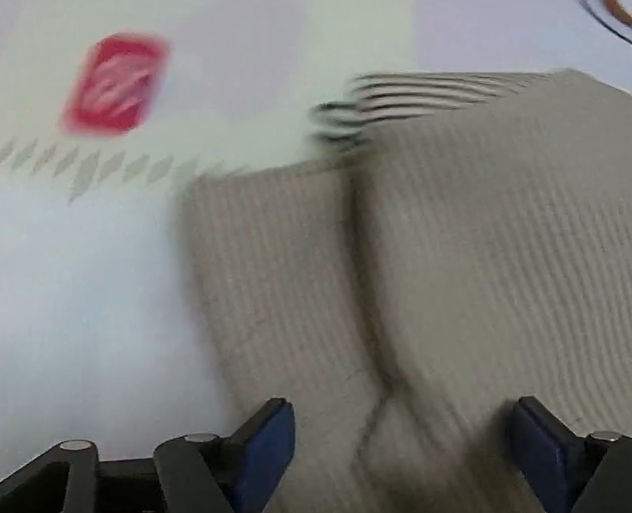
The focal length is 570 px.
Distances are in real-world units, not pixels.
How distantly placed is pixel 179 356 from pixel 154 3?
17.7cm

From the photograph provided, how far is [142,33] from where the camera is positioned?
9.89 inches

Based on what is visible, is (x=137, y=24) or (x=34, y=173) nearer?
(x=34, y=173)

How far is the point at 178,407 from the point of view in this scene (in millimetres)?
177

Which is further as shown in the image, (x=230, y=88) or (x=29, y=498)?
(x=230, y=88)

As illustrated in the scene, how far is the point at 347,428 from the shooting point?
139 millimetres

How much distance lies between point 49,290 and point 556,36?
302mm

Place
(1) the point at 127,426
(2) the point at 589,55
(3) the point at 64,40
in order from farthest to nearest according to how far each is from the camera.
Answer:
(2) the point at 589,55, (3) the point at 64,40, (1) the point at 127,426

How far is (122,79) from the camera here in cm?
23.7

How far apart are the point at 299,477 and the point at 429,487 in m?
0.032

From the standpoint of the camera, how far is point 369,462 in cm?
13.3

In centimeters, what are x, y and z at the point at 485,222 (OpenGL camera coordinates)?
(4.5, 0.9, -15.2)

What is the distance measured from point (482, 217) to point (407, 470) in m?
0.070

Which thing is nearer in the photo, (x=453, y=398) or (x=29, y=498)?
(x=29, y=498)

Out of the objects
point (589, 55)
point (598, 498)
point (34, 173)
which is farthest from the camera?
point (589, 55)

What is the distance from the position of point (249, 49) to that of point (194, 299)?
0.127 m

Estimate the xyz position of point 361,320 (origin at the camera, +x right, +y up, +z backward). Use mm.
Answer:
(12, -16, -149)

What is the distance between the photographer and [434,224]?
152mm

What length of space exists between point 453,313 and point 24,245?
0.499 ft

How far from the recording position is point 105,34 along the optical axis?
0.247 meters

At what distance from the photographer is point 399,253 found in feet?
0.484

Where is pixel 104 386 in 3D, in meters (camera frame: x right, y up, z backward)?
(-0.069, -0.041, -0.176)

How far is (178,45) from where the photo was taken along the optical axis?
251 millimetres
